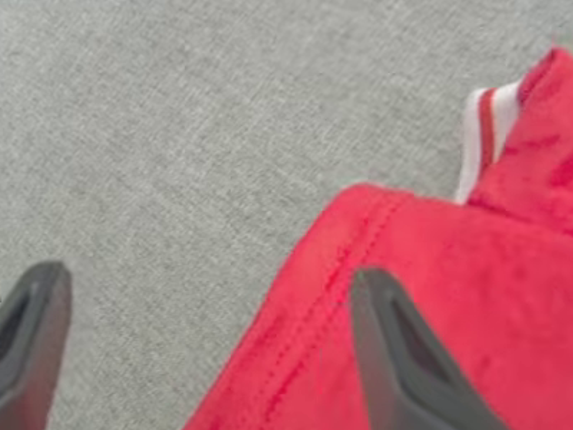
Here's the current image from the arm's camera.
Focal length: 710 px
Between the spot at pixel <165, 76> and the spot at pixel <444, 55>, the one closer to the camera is the spot at pixel <444, 55>.
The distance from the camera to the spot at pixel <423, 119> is 21cm.
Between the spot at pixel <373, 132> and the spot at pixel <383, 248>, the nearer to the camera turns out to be the spot at pixel <383, 248>.
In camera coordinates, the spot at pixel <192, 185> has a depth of 23cm.
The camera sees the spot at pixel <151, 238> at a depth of 23cm.
